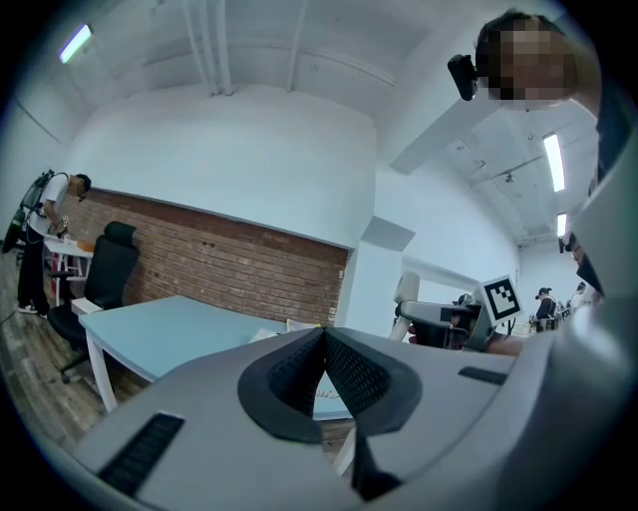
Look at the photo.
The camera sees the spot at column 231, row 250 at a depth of 41 inches.
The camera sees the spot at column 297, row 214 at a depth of 42 inches.
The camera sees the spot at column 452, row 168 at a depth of 68 inches.
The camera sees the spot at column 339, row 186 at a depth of 46 inches.
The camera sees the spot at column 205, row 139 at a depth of 37 inches.
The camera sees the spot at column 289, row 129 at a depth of 44 inches.
